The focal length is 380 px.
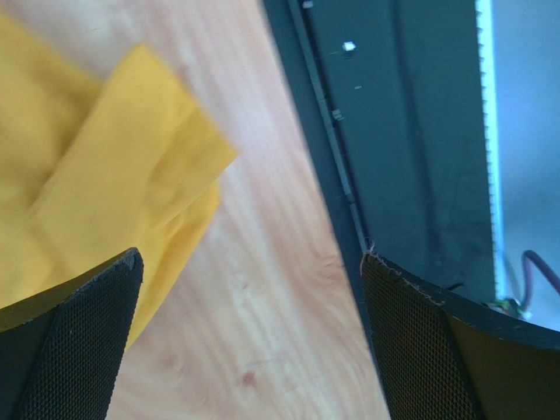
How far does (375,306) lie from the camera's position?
0.441ft

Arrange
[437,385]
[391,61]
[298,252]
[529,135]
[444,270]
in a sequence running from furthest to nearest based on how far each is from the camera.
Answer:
[444,270] > [529,135] > [298,252] > [391,61] > [437,385]

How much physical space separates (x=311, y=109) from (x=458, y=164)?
0.14 meters

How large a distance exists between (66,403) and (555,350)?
10.0 cm

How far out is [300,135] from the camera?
266 millimetres

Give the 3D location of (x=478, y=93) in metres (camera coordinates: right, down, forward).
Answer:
(0.149, -0.088, 0.298)

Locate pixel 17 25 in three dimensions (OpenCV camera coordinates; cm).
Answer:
(-13.6, -9.6, 18.5)

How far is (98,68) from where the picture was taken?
0.21 meters

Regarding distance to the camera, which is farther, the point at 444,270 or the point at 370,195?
the point at 444,270

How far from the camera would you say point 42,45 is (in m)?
0.19

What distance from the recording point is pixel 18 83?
193mm

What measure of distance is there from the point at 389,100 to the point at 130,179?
0.613ft

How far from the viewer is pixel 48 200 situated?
8.58 inches

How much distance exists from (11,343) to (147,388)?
0.899 feet

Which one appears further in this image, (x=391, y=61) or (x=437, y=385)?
(x=391, y=61)

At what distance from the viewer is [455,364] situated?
8.3 centimetres

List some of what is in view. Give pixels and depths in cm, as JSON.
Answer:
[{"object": "black base rail", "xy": [409, 132], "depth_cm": 29.2}]

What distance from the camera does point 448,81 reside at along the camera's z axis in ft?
0.94
